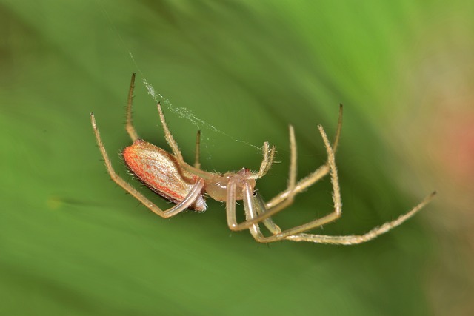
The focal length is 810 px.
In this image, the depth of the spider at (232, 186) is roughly 4.7 centimeters.
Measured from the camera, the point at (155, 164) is 4.4 centimeters away.
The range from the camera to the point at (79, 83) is 4.3 centimeters.
